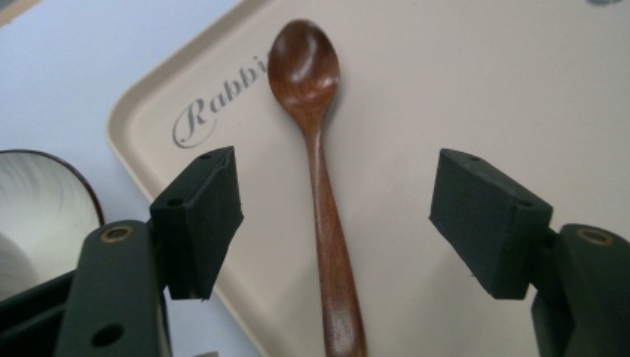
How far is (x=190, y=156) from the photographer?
0.624ft

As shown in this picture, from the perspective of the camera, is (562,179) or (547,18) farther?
(547,18)

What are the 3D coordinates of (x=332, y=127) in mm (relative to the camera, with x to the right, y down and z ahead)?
(9, -29, 180)

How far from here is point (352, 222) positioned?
0.153 metres

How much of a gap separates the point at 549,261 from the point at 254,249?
0.389 feet

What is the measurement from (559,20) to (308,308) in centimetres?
20.8

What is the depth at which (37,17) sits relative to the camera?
30.5cm

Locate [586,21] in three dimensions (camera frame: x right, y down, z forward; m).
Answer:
(0.150, -0.087, 0.178)

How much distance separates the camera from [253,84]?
206 mm

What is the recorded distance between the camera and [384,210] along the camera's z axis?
153 mm

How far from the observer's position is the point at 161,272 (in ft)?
0.248

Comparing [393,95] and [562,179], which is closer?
[562,179]

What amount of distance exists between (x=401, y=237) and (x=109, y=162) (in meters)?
0.184

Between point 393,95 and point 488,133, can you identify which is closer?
point 488,133

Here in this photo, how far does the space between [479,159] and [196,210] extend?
8.2 centimetres

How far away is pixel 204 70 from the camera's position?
221mm

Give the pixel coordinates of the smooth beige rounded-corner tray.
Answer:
(447, 89)

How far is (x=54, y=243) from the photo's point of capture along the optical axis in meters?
0.176
